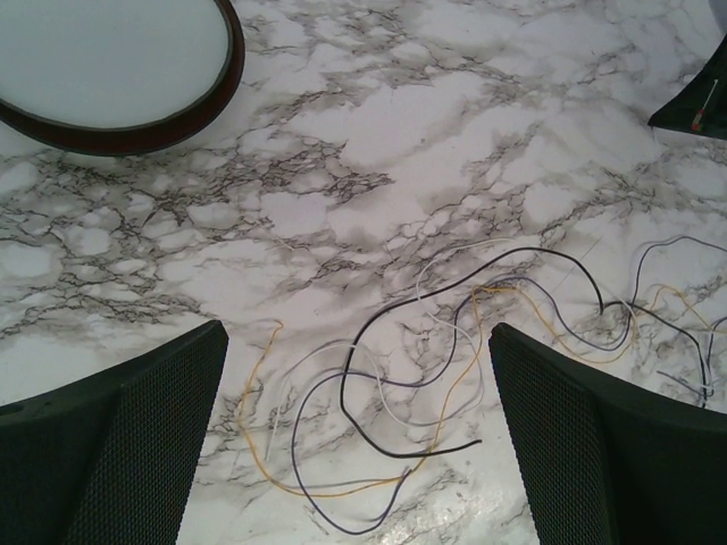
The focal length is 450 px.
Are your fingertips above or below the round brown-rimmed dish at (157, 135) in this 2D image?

below

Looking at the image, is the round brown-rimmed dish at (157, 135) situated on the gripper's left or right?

left

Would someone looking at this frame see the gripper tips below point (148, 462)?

no

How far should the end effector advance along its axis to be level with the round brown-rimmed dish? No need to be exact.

8 inches

